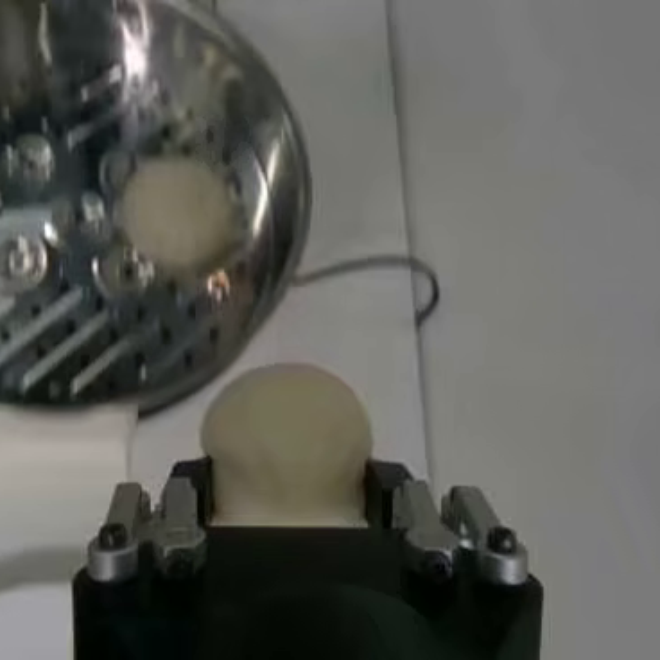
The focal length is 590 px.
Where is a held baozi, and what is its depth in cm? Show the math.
Location: (286, 443)
Endpoints: (201, 444), (372, 444)
Size in the image = 372 − 201 = 171 px
Real size ≈ 6.5 cm
Depth = focal length × real size / size in the image = 590 × 6.5 / 171 = 22.4 cm
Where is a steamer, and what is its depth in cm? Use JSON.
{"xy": [36, 198], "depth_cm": 41.1}
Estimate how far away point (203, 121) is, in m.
0.444
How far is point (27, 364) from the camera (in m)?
0.384
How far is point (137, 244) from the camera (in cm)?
39.1
